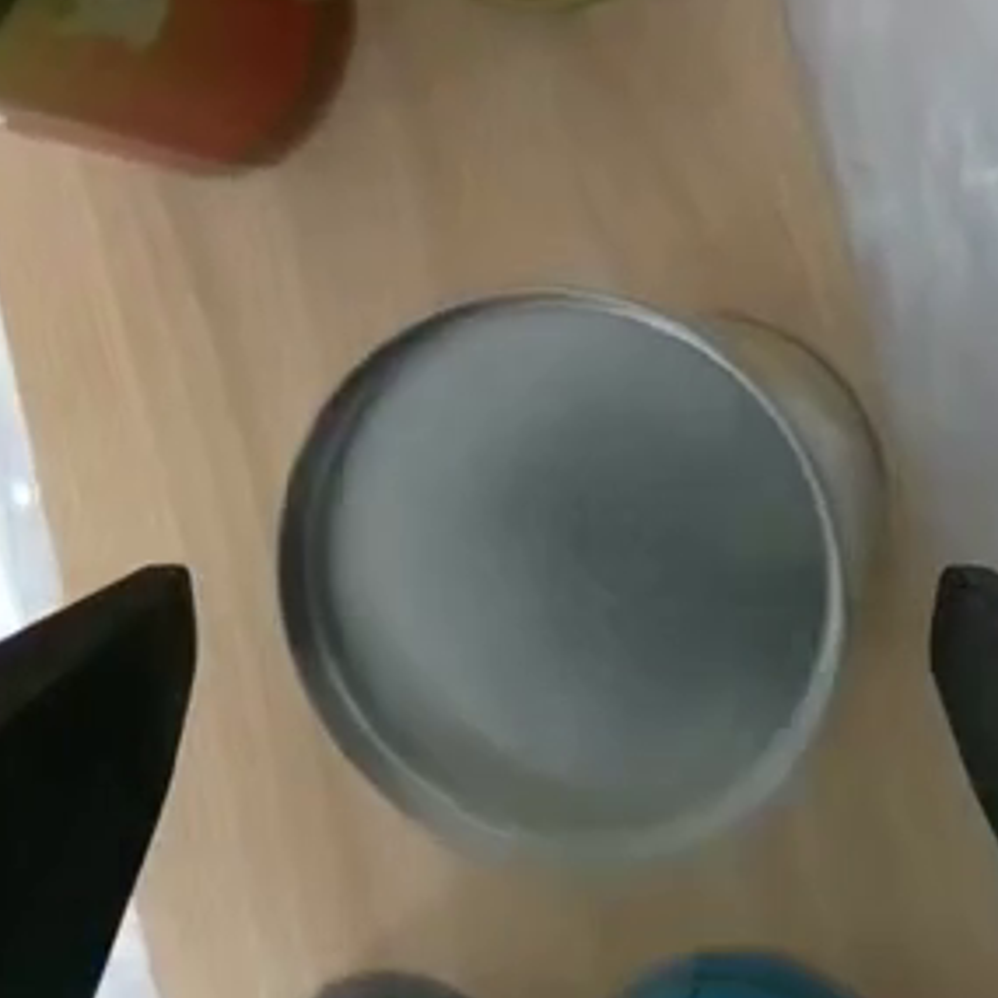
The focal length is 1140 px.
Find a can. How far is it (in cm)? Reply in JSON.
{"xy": [569, 565], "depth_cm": 13.1}
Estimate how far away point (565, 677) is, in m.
0.133
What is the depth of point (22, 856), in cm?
7.4
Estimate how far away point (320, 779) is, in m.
0.253
